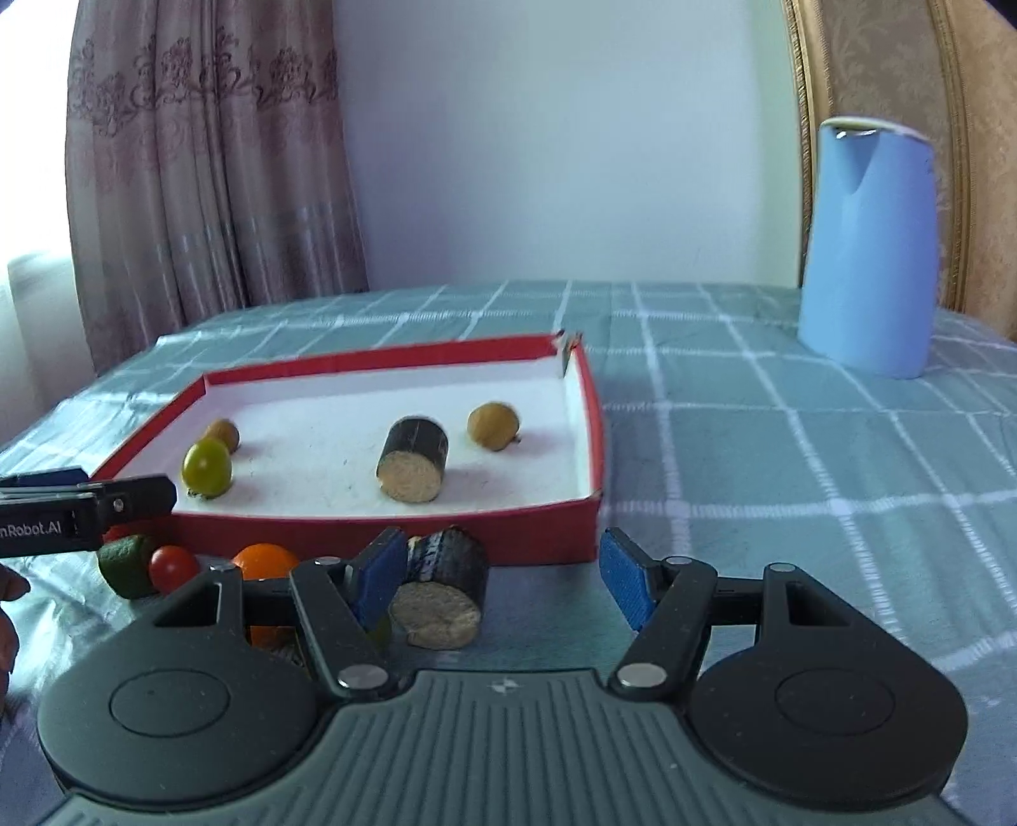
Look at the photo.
Prompt: Tell me the distance between the small red tomato @ [175, 566] and the tray @ [316, 420].
Response: 0.168 m

Prompt: Do you know how wide the brown fruit @ [492, 426] is?
Response: 0.029 m

Prompt: What's the distance between the green fruit @ [206, 471] and the brown fruit @ [492, 426]?
Response: 0.173 m

